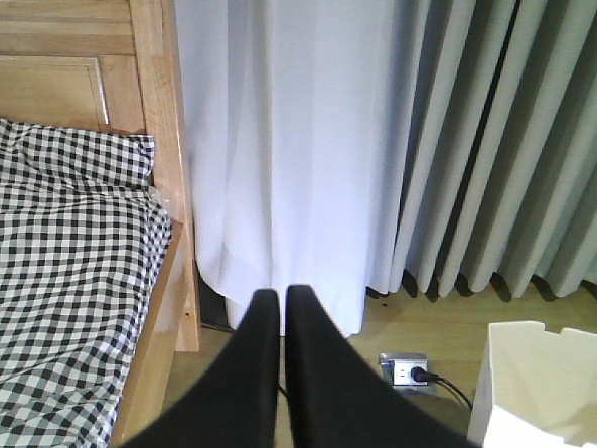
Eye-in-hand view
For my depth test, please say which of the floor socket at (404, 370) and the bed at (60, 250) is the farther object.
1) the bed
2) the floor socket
2

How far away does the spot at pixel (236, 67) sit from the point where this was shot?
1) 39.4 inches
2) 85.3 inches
1

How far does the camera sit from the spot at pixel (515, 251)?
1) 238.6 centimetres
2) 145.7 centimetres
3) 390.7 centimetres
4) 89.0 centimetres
2

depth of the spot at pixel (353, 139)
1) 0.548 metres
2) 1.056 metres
2

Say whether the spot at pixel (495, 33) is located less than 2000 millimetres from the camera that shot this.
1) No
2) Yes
2

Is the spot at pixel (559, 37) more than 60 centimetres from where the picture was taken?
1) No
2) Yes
2

